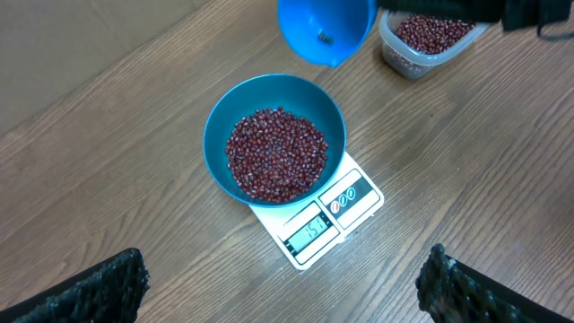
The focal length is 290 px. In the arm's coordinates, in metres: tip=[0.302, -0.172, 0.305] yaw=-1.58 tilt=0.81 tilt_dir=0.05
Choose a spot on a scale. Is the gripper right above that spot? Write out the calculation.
Scale: at (309, 225)
Spot straight below the gripper: (299, 268)
Error right in the picture ≈ 0.014 m
Error up in the picture ≈ 0.054 m
Picture right, in the arm's axes = (cos(yaw), sin(yaw)) = (cos(-1.58), sin(-1.58)) = (-0.009, -1.000)
Picture up, in the arm's axes = (-sin(yaw), cos(yaw)) = (1.000, -0.009)
Move = error right × picture right + error up × picture up = 0.014 × (-0.009, -1.000) + 0.054 × (1.000, -0.009) = (0.054, -0.014) m
Target = tip + move = (0.302, -0.172) + (0.054, -0.014) = (0.356, -0.186) m
Distance to move = √(0.054² + (-0.014)²) = 0.056 m
Lined up (within 0.02 m)? 0.056 ≥ 0.02, so no
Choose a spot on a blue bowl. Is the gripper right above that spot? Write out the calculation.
Blue bowl: at (273, 91)
Spot straight below the gripper: (299, 268)
Error right in the picture ≈ -0.033 m
Error up in the picture ≈ 0.222 m
Picture right, in the arm's axes = (cos(yaw), sin(yaw)) = (cos(-1.58), sin(-1.58)) = (-0.009, -1.000)
Picture up, in the arm's axes = (-sin(yaw), cos(yaw)) = (1.000, -0.009)
Move = error right × picture right + error up × picture up = -0.033 × (-0.009, -1.000) + 0.222 × (1.000, -0.009) = (0.222, 0.031) m
Target = tip + move = (0.302, -0.172) + (0.222, 0.031) = (0.524, -0.141) m
Distance to move = √(0.222² + 0.031²) = 0.224 m
Lined up (within 0.02 m)? 0.224 ≥ 0.02, so no
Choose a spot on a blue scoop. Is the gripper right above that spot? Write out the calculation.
Blue scoop: at (326, 26)
Spot straight below the gripper: (299, 268)
Error right in the picture ≈ 0.027 m
Error up in the picture ≈ 0.210 m
Picture right, in the arm's axes = (cos(yaw), sin(yaw)) = (cos(-1.58), sin(-1.58)) = (-0.009, -1.000)
Picture up, in the arm's axes = (-sin(yaw), cos(yaw)) = (1.000, -0.009)
Move = error right × picture right + error up × picture up = 0.027 × (-0.009, -1.000) + 0.210 × (1.000, -0.009) = (0.210, -0.029) m
Target = tip + move = (0.302, -0.172) + (0.210, -0.029) = (0.512, -0.201) m
Distance to move = √(0.210² + (-0.029)²) = 0.212 m
Lined up (within 0.02 m)? 0.212 ≥ 0.02, so no
